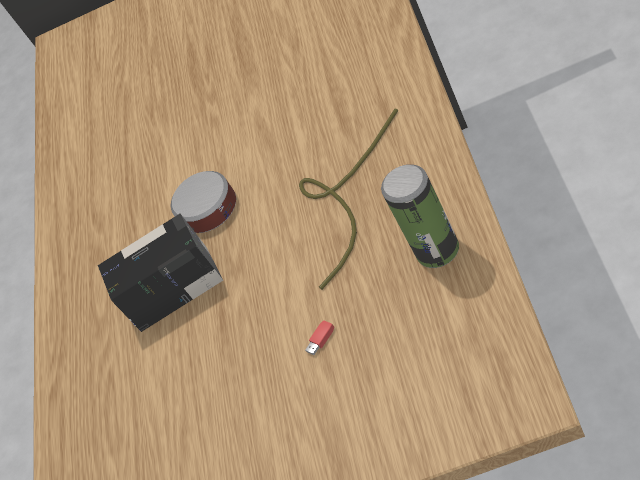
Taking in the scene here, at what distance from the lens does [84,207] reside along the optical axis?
1547 millimetres

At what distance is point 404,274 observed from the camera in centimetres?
125.4

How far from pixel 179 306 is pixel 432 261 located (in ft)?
1.114

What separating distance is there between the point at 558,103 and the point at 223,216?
3.300 ft

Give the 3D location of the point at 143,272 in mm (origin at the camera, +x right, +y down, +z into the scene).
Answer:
(-217, 40, 1308)

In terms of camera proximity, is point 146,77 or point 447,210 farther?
point 146,77

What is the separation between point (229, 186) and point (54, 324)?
11.78 inches

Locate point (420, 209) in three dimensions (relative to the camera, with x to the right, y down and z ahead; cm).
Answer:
(10.9, -3.3, 115.7)

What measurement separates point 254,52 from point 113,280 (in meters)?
0.472

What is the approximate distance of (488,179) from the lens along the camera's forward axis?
2.117 meters

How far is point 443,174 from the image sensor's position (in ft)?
4.342

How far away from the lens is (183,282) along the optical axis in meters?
1.331

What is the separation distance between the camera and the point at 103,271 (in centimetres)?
133.6

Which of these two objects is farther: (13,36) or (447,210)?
(13,36)

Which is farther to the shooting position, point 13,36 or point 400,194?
point 13,36

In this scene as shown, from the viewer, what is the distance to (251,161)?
4.826ft

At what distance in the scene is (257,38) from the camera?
163.1cm

